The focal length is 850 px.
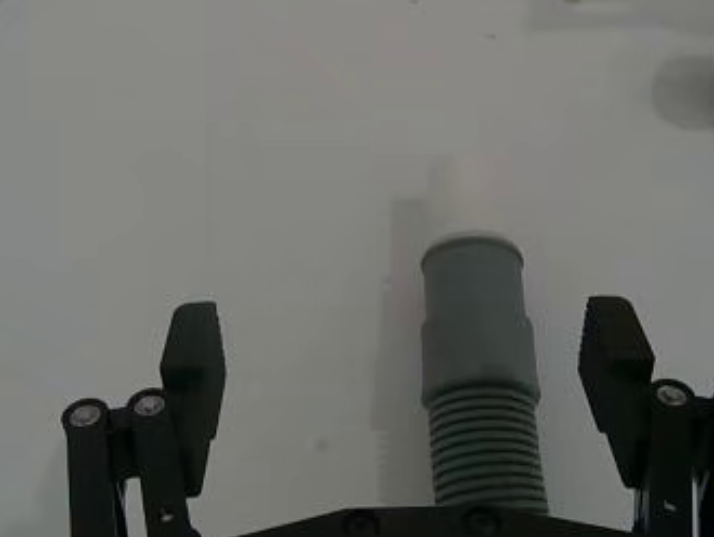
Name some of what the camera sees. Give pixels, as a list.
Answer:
- ribbed hose (487, 429)

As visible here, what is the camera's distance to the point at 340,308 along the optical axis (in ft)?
0.74

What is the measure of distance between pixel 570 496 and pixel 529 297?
53 mm

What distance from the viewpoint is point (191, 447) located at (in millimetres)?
143

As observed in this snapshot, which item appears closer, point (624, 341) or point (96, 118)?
point (624, 341)

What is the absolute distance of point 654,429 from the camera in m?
0.14

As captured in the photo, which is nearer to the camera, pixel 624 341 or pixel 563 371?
pixel 624 341

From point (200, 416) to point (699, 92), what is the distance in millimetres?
197

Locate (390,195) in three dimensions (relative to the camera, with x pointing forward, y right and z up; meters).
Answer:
(0.243, 0.010, 0.021)

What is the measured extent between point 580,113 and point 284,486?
14.3 centimetres

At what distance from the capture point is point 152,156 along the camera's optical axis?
0.25 meters

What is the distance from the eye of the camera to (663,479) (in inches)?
5.03

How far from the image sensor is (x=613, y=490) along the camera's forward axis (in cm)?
20.0

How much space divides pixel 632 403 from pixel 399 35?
166mm

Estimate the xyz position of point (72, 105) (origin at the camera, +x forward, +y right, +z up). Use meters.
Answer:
(0.261, -0.088, 0.050)

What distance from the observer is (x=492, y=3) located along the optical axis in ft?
0.93

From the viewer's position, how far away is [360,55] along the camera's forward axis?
0.887ft
